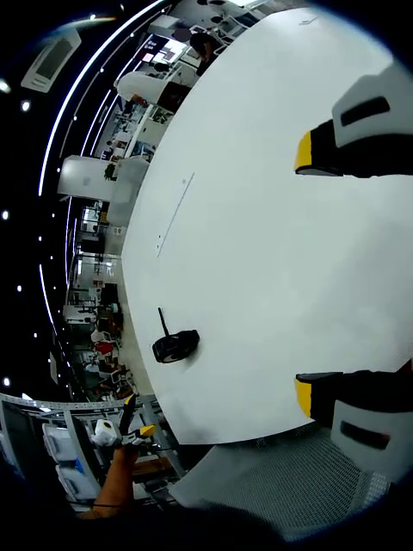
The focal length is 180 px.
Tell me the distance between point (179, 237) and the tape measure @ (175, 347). Taking depth into account, point (179, 237) and the tape measure @ (175, 347) are 28.5 cm apart.
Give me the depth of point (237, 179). The estimated depth of point (237, 179) from the camera is 31.7 cm.
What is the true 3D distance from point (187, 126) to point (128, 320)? The Euclidean distance from point (187, 126) to point (128, 320) measures 380.3 cm.
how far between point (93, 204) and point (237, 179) Taking depth into account, point (93, 204) and point (237, 179) are 620.4 cm apart.
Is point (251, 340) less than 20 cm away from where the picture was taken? no
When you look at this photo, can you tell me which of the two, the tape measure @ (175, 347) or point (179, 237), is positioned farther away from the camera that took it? Of the two, the tape measure @ (175, 347) and point (179, 237), the farther is point (179, 237).
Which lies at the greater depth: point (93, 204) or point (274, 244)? From the camera's viewpoint, the farther of point (93, 204) and point (274, 244) is point (93, 204).
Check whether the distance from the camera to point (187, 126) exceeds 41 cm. yes
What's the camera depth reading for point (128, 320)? Point (128, 320) is at a depth of 353.8 cm.
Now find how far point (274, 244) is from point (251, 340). The estimated distance from point (274, 244) to point (251, 340) is 15.3 cm.
